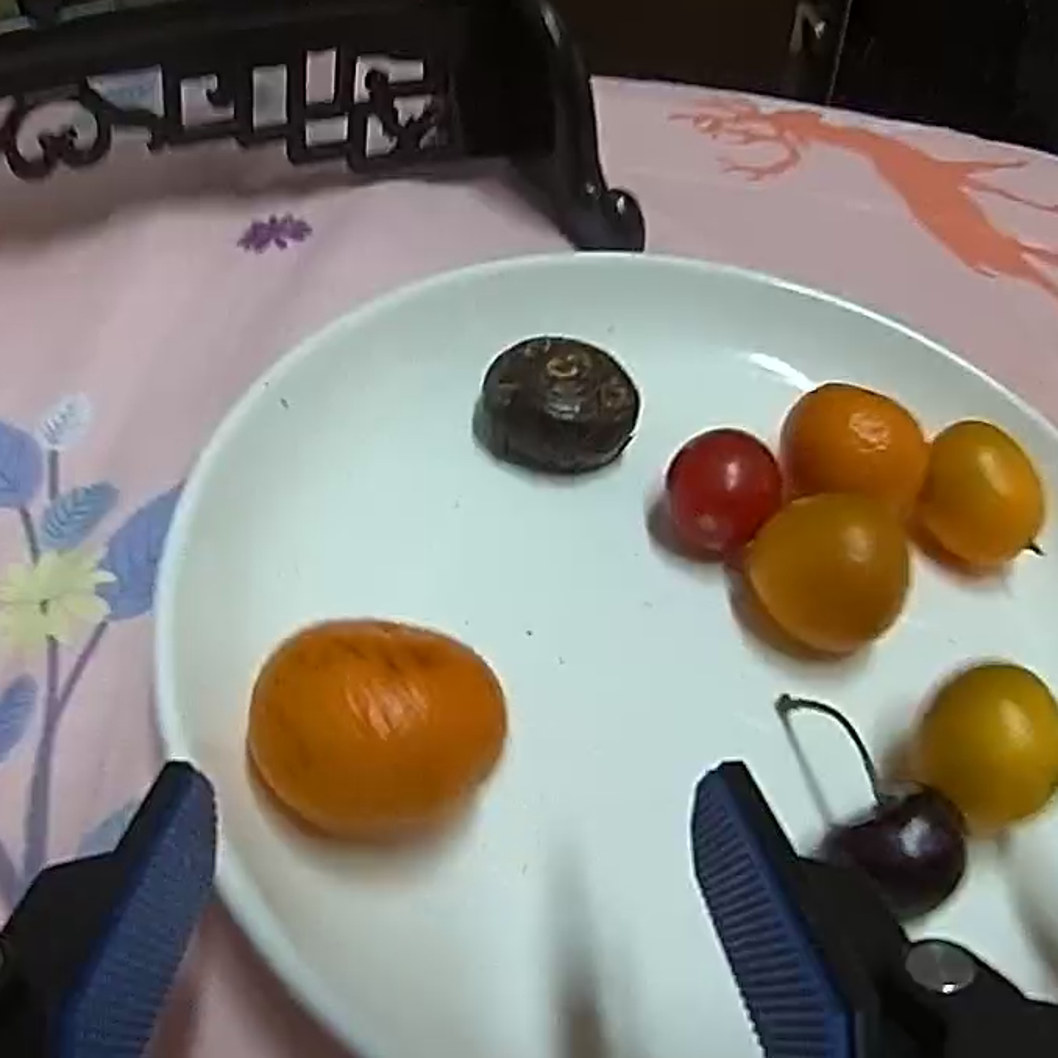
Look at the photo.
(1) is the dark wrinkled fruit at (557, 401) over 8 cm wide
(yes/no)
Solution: No
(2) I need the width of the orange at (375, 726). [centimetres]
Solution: 4.4 cm, roughly.
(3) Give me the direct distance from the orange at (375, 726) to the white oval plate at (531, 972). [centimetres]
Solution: It comes to 5.6 cm.
